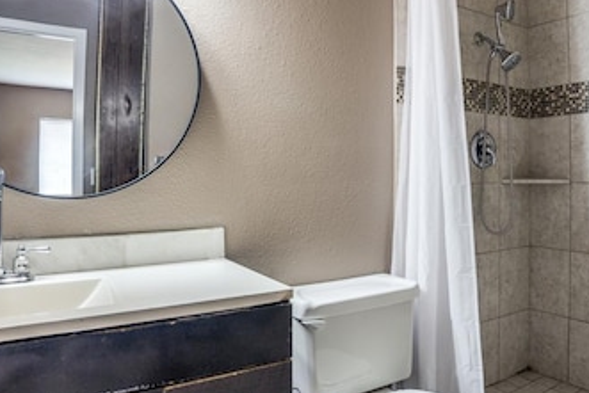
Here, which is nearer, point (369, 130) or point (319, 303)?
point (319, 303)

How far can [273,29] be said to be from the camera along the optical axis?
184 cm

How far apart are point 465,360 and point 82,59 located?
169 cm

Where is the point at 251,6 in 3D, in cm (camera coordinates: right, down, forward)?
(-14, -69, 179)

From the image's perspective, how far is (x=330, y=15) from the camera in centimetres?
194

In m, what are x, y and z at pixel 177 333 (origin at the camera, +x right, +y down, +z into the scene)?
(-0.25, 0.30, 1.17)

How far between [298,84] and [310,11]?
0.30 meters

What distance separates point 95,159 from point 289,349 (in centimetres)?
84

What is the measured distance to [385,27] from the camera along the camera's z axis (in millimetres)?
2065

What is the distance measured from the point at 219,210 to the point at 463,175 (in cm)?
93

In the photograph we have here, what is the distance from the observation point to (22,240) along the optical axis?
59.6 inches

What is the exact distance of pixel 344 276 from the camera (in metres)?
2.03

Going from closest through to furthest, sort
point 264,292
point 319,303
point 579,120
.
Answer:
1. point 264,292
2. point 319,303
3. point 579,120

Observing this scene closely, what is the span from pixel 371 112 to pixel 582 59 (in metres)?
1.17

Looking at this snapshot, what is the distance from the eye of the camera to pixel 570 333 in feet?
7.78

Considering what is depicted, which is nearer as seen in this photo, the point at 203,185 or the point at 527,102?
the point at 203,185

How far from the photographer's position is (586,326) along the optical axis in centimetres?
230

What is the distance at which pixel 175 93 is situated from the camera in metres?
1.69

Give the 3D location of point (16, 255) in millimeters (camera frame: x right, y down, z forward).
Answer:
(-749, 156, 1484)

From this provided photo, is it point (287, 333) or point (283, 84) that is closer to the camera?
point (287, 333)

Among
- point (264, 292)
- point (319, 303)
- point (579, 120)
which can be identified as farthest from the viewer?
point (579, 120)

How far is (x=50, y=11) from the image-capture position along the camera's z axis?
156 cm

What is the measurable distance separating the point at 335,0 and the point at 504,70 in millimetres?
934
